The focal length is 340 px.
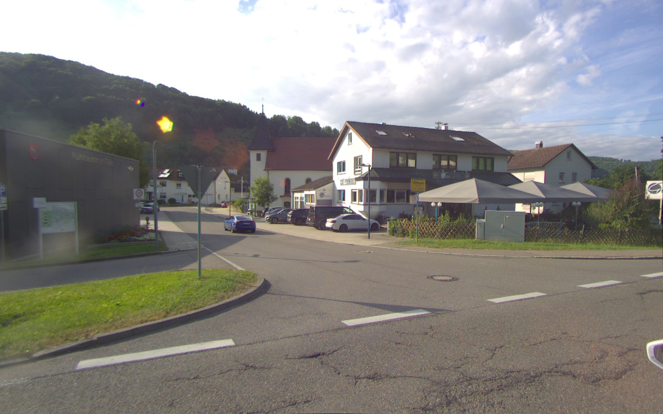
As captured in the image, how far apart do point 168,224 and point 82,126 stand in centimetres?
3999

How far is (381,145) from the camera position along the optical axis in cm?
3076

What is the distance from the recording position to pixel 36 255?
49.9 feet

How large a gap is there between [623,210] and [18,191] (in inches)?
1172

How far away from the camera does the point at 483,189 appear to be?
67.3 feet

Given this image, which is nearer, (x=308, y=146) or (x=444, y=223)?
(x=444, y=223)

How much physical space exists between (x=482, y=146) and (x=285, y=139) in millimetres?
40962

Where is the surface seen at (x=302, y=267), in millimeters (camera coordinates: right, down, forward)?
(-892, 1593, 9700)

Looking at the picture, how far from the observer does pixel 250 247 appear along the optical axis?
1528cm

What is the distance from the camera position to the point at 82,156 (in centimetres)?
2127

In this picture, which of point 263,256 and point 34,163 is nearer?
point 263,256

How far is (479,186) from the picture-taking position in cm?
2082

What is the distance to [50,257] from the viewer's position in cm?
1383

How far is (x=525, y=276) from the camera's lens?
325 inches

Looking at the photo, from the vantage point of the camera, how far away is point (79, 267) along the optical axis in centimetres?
1201

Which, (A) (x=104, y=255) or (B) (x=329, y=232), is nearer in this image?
(A) (x=104, y=255)

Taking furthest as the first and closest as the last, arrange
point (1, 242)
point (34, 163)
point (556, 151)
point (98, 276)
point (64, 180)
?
point (556, 151) → point (64, 180) → point (34, 163) → point (1, 242) → point (98, 276)

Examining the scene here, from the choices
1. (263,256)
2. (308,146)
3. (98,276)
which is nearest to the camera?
(98,276)

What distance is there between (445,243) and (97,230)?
59.2 ft

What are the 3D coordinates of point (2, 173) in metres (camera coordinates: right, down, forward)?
(-14.80, -1.57, 15.19)

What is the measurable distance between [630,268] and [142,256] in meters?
16.8

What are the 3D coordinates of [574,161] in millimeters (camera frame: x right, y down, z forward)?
(30347, -5846, 42899)

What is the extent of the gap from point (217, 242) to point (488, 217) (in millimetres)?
14530
